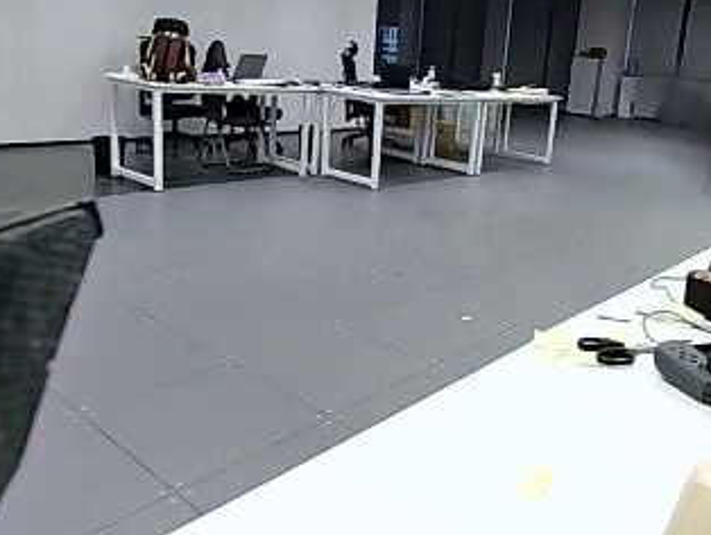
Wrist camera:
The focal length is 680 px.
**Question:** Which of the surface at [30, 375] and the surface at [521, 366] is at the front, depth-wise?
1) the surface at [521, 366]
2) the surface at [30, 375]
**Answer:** 2

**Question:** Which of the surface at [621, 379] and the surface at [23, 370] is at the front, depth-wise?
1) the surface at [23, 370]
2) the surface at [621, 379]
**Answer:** 1

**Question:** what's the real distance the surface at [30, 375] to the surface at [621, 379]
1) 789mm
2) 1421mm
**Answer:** 1

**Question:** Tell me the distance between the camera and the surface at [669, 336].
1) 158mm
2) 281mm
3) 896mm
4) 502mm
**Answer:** 3

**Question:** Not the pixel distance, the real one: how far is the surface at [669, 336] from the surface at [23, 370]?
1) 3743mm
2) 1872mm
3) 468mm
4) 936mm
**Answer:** 4

